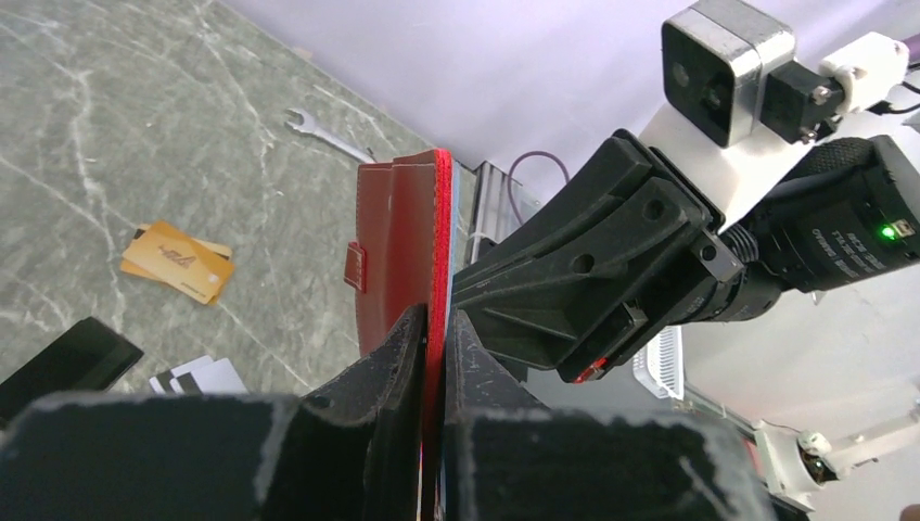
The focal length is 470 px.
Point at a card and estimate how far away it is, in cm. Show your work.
Location: (167, 254)
Endpoints: (166, 282), (191, 239)
Size in pixels = sqrt((191 - 166)^2 + (282 - 239)^2) = 50 px
True size ≈ 5.0 cm
Distance from the camera = focal length * true size / size in pixels = 470 * 5.0 / 50 = 47.0 cm
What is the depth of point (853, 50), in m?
0.152
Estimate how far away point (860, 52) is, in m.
0.151
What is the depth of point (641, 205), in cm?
17.8
